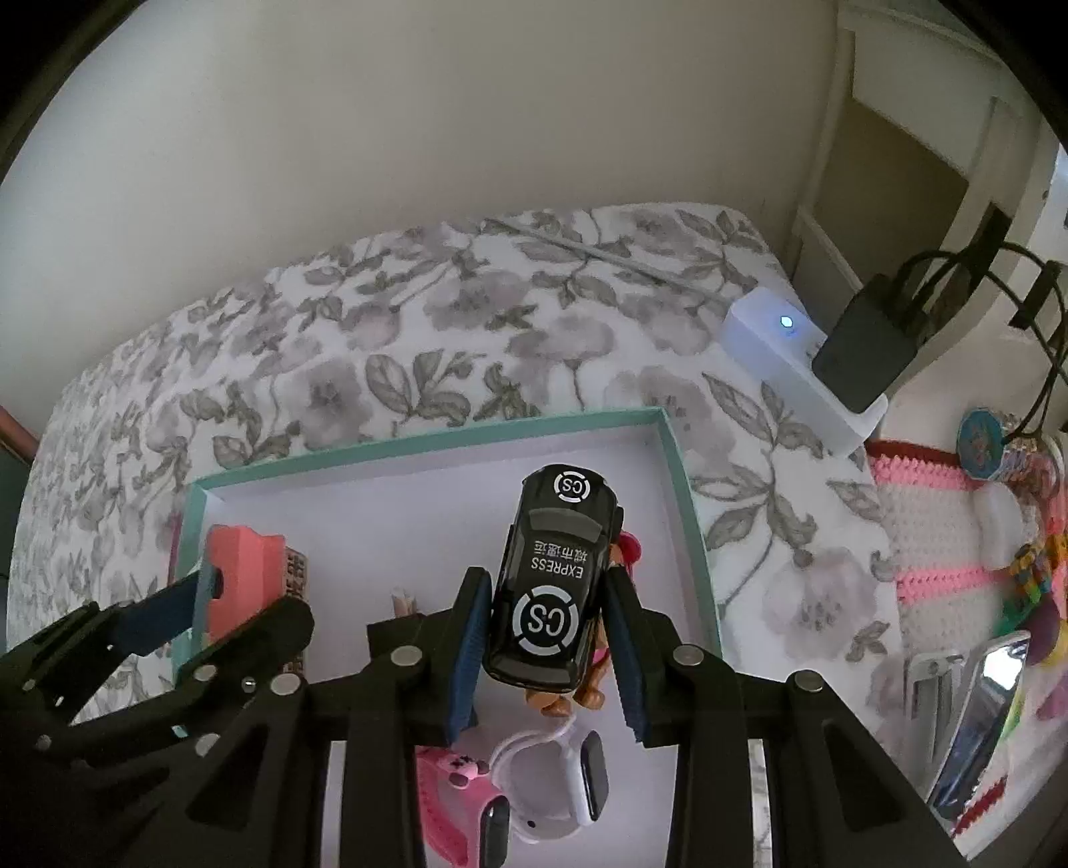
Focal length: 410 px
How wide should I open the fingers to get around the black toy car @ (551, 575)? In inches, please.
I'd estimate 1.1 inches.
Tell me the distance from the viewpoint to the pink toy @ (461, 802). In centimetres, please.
The pink toy @ (461, 802) sits about 11.8 centimetres away.
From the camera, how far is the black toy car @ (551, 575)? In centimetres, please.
Roughly 11.0 centimetres from the viewpoint.
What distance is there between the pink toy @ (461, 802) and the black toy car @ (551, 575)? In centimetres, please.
About 10.5 centimetres.
